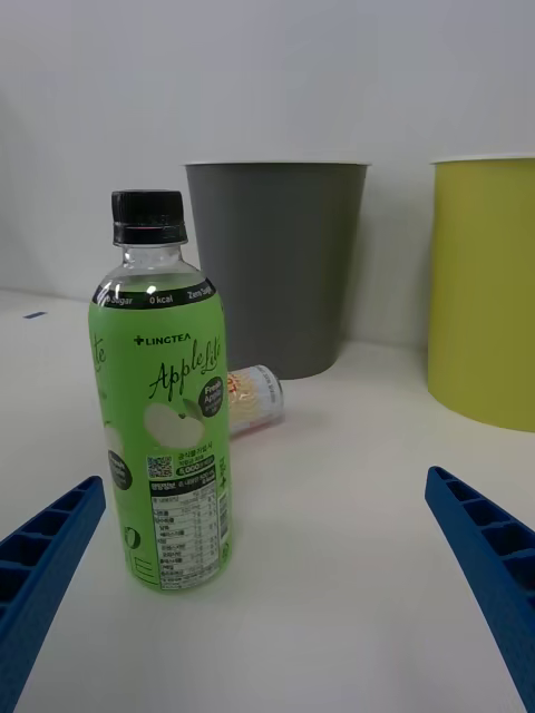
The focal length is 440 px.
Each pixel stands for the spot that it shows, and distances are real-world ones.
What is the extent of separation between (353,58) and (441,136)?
132 mm

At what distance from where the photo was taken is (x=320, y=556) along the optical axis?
0.26 meters

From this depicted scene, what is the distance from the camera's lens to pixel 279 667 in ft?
0.67

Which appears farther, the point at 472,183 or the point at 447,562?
the point at 472,183

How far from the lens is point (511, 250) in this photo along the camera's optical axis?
33.9 centimetres

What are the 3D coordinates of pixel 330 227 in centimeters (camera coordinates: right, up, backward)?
(6.4, 12.9, -43.6)

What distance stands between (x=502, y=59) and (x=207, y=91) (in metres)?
0.34

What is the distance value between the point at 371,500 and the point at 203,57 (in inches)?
21.88

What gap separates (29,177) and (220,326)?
717mm

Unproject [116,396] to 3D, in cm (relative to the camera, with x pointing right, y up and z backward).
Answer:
(-6.7, -1.7, -19.4)

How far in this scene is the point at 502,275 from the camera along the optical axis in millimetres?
350

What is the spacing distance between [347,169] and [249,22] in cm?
25.7

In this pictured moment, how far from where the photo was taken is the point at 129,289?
0.18 meters

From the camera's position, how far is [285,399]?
1.487 feet

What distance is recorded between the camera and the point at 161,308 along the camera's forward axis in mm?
180

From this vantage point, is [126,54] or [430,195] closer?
[430,195]

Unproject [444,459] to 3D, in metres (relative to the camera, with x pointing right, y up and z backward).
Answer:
(0.146, -0.084, -0.356)

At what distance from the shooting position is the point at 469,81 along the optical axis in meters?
0.45

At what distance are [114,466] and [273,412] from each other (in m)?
0.19

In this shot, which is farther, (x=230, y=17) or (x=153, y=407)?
(x=230, y=17)

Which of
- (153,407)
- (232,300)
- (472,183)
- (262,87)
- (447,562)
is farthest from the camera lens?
(262,87)

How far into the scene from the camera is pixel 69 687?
0.642ft

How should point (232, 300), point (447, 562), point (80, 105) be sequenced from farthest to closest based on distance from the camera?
1. point (80, 105)
2. point (232, 300)
3. point (447, 562)
